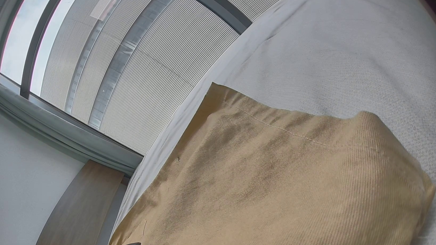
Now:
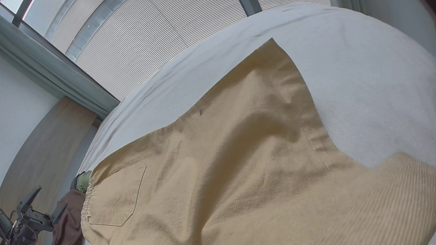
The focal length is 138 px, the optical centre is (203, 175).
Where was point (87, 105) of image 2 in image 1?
[113, 165]
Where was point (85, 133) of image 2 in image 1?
[114, 194]
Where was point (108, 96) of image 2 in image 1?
[131, 154]
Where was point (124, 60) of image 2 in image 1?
[138, 116]
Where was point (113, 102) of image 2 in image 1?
[137, 159]
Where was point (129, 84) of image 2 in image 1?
[149, 138]
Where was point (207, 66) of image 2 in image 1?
hidden
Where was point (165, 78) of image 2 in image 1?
[179, 125]
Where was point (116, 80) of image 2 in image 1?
[135, 136]
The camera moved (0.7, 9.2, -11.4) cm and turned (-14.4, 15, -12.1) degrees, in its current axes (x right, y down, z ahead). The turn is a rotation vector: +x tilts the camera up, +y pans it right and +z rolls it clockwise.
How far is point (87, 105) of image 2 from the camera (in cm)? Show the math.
Match in image 1: (113, 165)
Lens distortion: too large to triangulate
Depth by eye ≈ 94.7 cm
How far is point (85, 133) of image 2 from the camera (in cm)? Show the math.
Match in image 1: (114, 194)
Lens distortion: too large to triangulate
Depth by eye ≈ 93.1 cm
